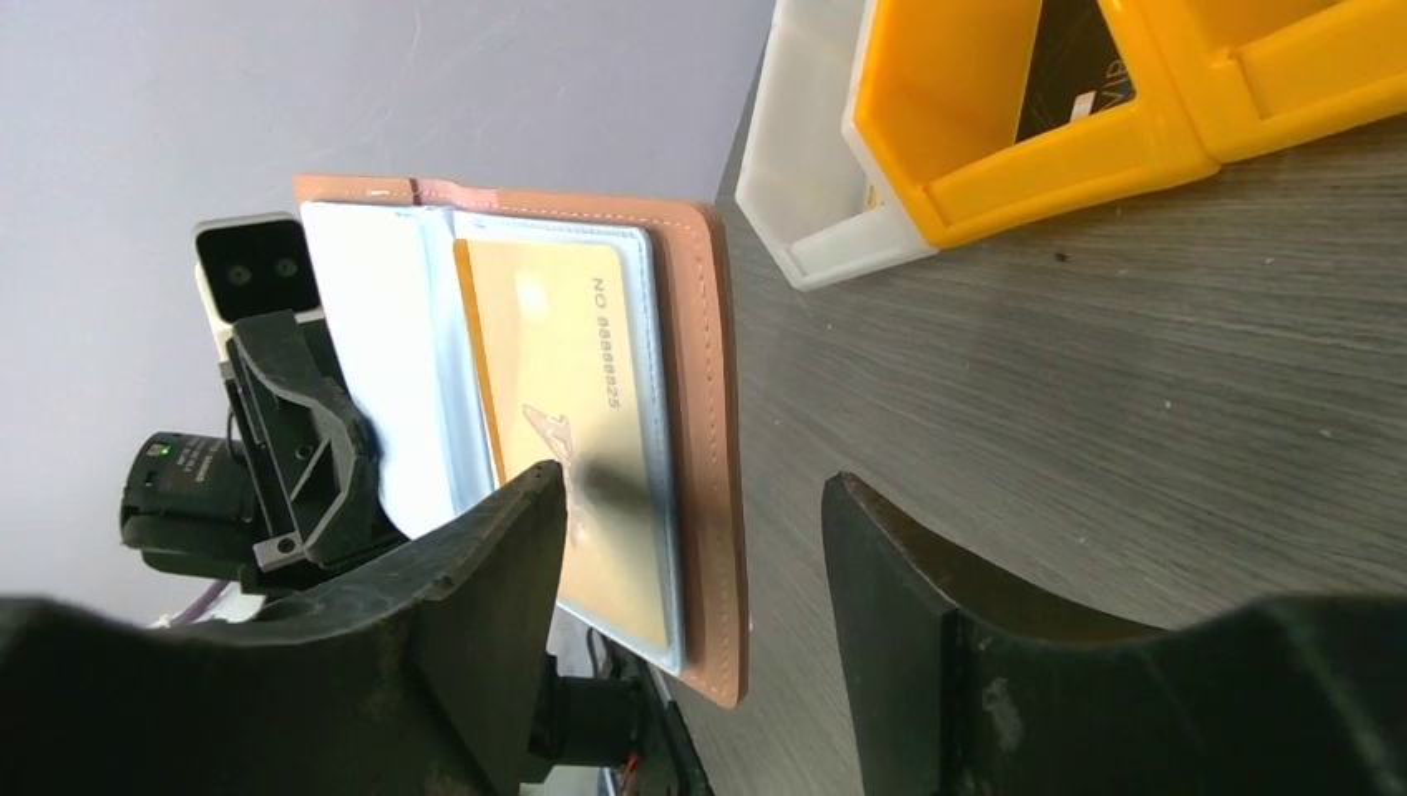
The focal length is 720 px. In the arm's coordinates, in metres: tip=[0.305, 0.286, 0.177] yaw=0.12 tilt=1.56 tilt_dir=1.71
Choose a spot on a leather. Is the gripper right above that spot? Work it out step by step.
Leather: at (681, 224)
Going straight down, the gripper lands at: (692, 481)
Gap right in the picture ≈ 0.050 m
Gap up in the picture ≈ 0.012 m
Picture right, in the arm's axes = (cos(yaw), sin(yaw)) = (cos(0.12), sin(0.12)) = (0.993, 0.120)
Picture up, in the arm's axes = (-sin(yaw), cos(yaw)) = (-0.120, 0.993)
Move = gap right * picture right + gap up * picture up = 0.050 * (0.993, 0.120) + 0.012 * (-0.120, 0.993) = (0.048, 0.018) m
Goal = tip + move = (0.305, 0.286) + (0.048, 0.018) = (0.353, 0.304) m
Length of the move = sqrt(0.048^2 + 0.018^2) = 0.051 m
Lined up (within 0.02 m)? 0.051 >= 0.02, so no
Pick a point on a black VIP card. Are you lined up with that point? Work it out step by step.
Black VIP card: at (1077, 83)
Going straight down, the gripper lands at: (692, 481)
Gap right in the picture ≈ 0.052 m
Gap up in the picture ≈ 0.192 m
Picture right, in the arm's axes = (cos(yaw), sin(yaw)) = (cos(0.12), sin(0.12)) = (0.993, 0.120)
Picture up, in the arm's axes = (-sin(yaw), cos(yaw)) = (-0.120, 0.993)
Move = gap right * picture right + gap up * picture up = 0.052 * (0.993, 0.120) + 0.192 * (-0.120, 0.993) = (0.029, 0.197) m
Goal = tip + move = (0.305, 0.286) + (0.029, 0.197) = (0.334, 0.483) m
Length of the move = sqrt(0.029^2 + 0.197^2) = 0.199 m
Lined up (within 0.02 m)? 0.199 >= 0.02, so no
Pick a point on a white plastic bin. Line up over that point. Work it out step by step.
White plastic bin: at (833, 241)
Going straight down, the gripper lands at: (692, 481)
Gap right in the picture ≈ -0.067 m (measured parallel to the ground, though from here the point appears right of the landing spot)
Gap up in the picture ≈ 0.210 m
Picture right, in the arm's axes = (cos(yaw), sin(yaw)) = (cos(0.12), sin(0.12)) = (0.993, 0.120)
Picture up, in the arm's axes = (-sin(yaw), cos(yaw)) = (-0.120, 0.993)
Move = gap right * picture right + gap up * picture up = -0.067 * (0.993, 0.120) + 0.210 * (-0.120, 0.993) = (-0.092, 0.200) m
Goal = tip + move = (0.305, 0.286) + (-0.092, 0.200) = (0.213, 0.486) m
Length of the move = sqrt((-0.092)^2 + 0.200^2) = 0.220 m
Already lined up (within 0.02 m)? 0.220 >= 0.02, so no
